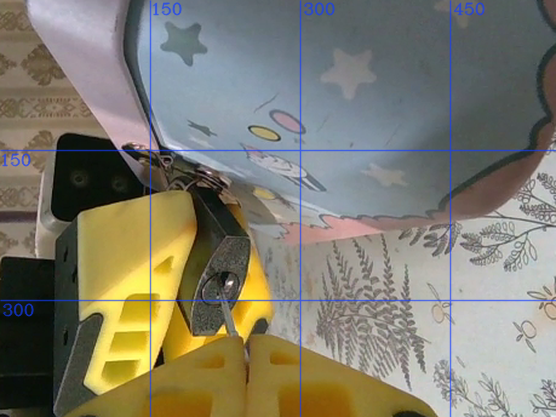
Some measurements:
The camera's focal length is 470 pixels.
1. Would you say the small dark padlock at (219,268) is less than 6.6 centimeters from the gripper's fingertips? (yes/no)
Yes.
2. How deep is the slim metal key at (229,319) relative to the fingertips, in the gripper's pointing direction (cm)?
3.1 centimeters.
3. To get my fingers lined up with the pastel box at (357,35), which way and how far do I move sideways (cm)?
1.5 centimeters to the right.
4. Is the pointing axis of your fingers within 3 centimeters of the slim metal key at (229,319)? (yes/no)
Yes.
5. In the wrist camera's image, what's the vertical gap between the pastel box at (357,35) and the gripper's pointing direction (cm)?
6.2 centimeters up.
